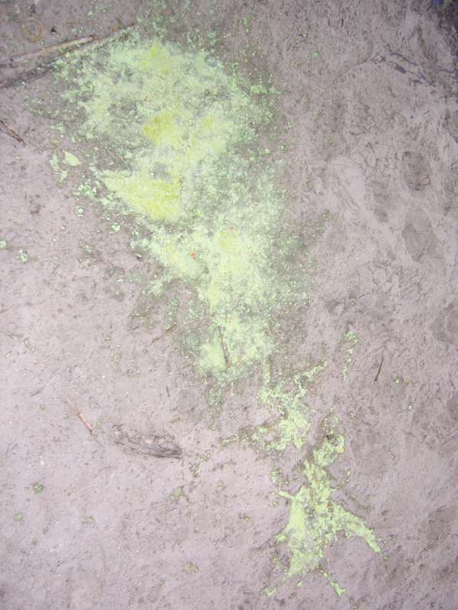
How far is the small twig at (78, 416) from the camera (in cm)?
117.5
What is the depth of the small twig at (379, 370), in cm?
120.8
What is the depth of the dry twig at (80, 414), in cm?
117.5
